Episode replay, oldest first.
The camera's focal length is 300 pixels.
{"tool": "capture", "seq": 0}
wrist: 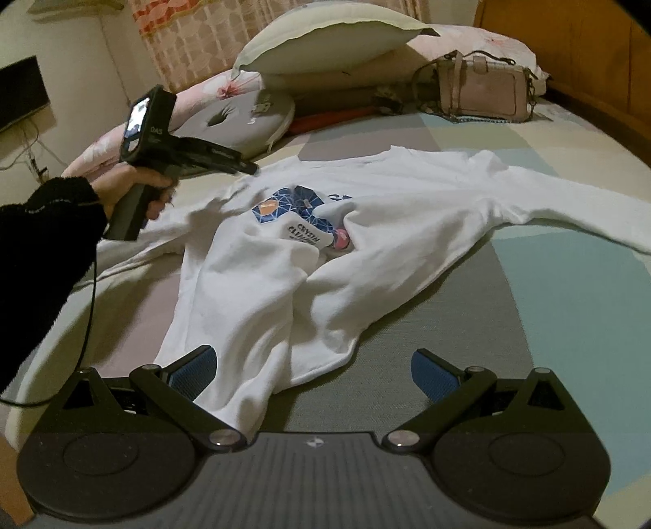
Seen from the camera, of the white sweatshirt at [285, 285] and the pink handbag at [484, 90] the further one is the pink handbag.
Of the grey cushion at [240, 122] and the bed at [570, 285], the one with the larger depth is the grey cushion.
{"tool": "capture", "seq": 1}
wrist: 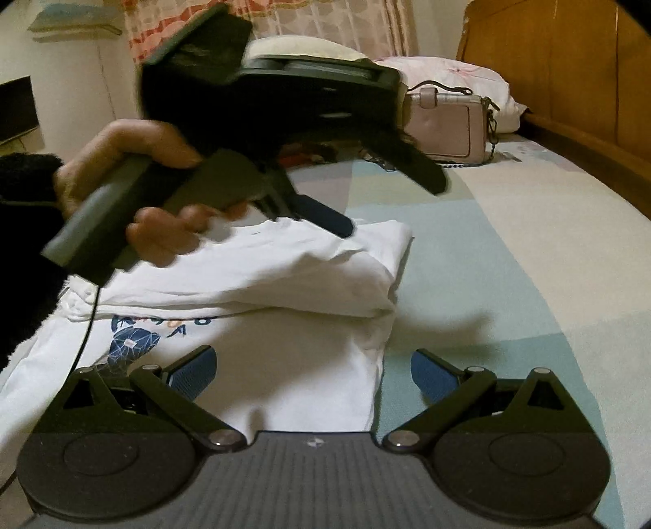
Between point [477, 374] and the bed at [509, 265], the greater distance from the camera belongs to the bed at [509, 265].
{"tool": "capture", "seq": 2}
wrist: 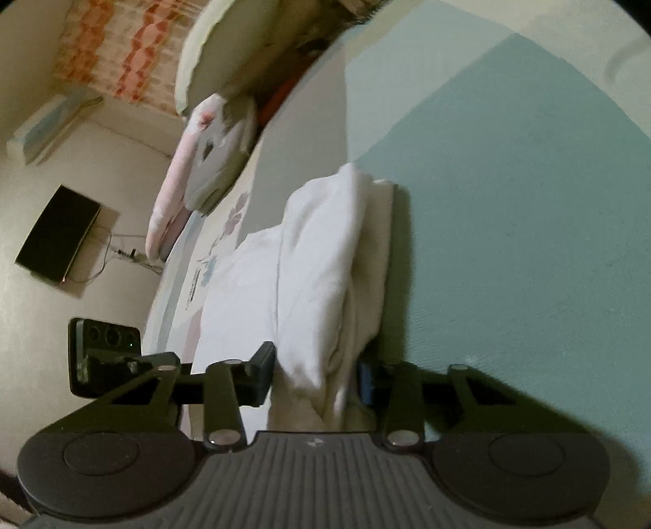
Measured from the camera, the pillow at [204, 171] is 69.4 centimeters away.
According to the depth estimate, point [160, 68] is 194.5 centimeters from the camera.
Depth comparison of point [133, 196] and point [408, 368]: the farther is point [133, 196].
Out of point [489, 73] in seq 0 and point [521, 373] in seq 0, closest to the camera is point [521, 373] in seq 0.
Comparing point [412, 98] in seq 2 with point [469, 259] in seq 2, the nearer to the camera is point [469, 259] in seq 2.
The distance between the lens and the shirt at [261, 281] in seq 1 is 25.5 centimeters.
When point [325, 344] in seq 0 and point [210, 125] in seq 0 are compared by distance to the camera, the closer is point [325, 344] in seq 0.
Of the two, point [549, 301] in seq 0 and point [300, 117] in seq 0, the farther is point [300, 117] in seq 0.
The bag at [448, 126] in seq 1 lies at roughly 44.5 centimeters from the camera.
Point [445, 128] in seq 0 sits 48.3 centimeters from the camera.
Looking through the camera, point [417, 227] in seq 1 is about 30.9 centimeters away.
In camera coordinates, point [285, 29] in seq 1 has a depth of 166.9 centimeters.
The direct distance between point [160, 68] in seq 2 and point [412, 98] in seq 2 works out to 285.0 centimeters.
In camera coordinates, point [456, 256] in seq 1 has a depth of 25.1 centimeters.
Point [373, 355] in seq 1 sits 17.6 centimeters from the camera.
